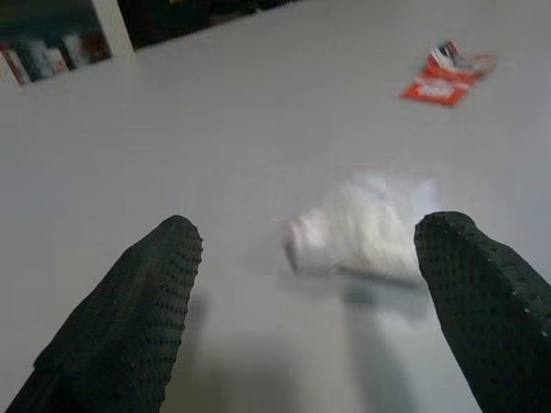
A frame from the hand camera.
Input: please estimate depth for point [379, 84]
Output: Around 14.1 inches.
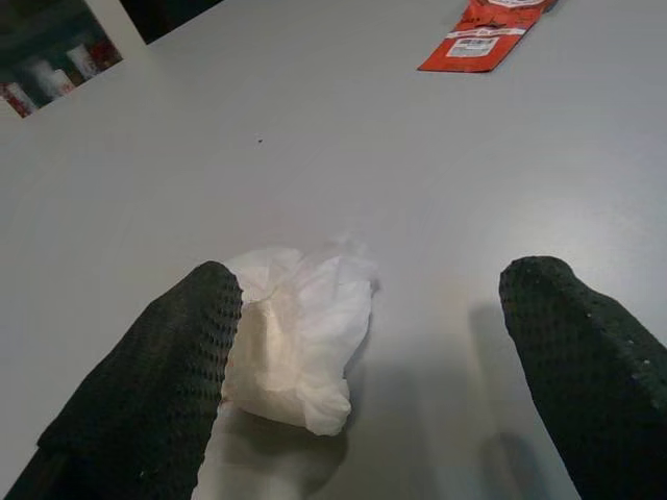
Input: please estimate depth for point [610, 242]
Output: Around 5.6 inches.
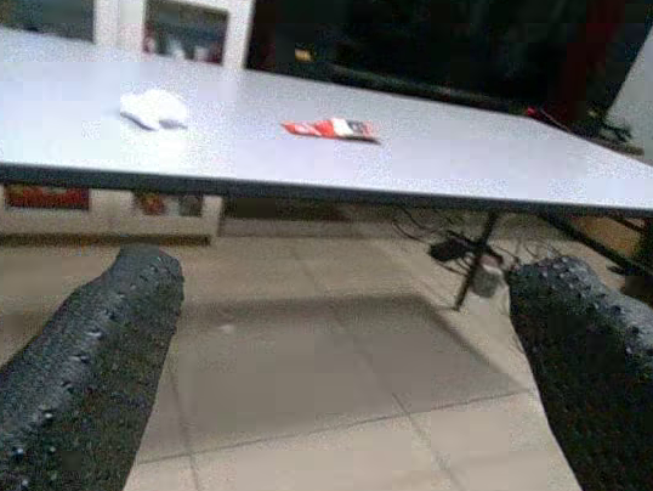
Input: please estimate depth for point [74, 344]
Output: Around 2.6 inches.
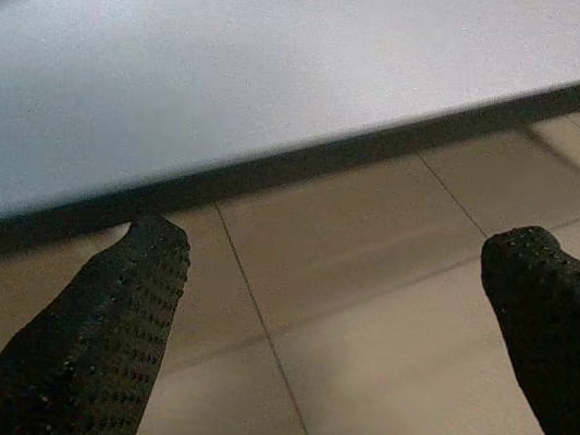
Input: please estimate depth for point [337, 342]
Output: Around 31.0 inches.
